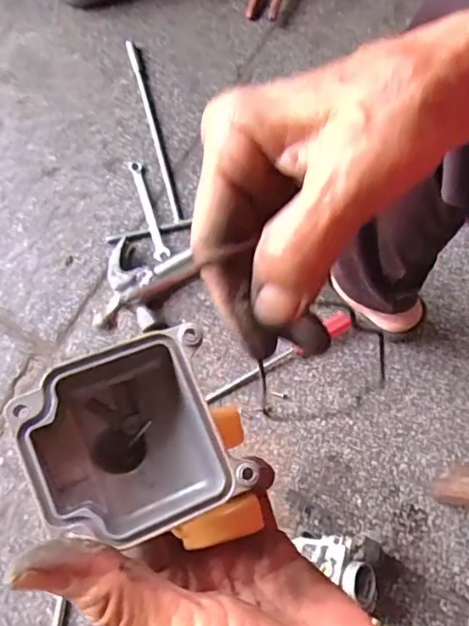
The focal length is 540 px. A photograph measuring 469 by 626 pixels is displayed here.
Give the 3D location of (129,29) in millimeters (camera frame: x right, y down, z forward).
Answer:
(-153, -417, 838)

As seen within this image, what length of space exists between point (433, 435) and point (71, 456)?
564 millimetres

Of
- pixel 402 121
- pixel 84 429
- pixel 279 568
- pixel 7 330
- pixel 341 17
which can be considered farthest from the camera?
pixel 341 17

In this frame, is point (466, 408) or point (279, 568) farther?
point (466, 408)

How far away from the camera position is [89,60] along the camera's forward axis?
0.826m

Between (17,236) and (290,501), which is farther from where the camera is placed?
(17,236)

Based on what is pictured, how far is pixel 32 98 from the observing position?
0.814m

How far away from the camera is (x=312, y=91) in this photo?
6.84 inches

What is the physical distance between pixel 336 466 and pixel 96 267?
0.404 metres

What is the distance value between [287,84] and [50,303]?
0.599 m

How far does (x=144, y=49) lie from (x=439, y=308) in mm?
568

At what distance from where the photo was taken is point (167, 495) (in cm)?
19.5

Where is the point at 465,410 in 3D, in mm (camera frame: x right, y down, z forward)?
(291, 123, 659)

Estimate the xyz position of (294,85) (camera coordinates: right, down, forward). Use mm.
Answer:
(20, -73, 178)

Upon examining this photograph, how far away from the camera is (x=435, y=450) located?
2.118 feet

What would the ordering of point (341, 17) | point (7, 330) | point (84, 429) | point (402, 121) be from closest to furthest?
1. point (402, 121)
2. point (84, 429)
3. point (7, 330)
4. point (341, 17)

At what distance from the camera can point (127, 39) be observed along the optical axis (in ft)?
2.734

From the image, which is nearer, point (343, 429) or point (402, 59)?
point (402, 59)

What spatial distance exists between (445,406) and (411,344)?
0.292ft

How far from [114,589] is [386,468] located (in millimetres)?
548

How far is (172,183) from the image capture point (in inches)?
30.22

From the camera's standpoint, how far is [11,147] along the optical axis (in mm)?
792

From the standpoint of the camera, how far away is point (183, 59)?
32.30 inches
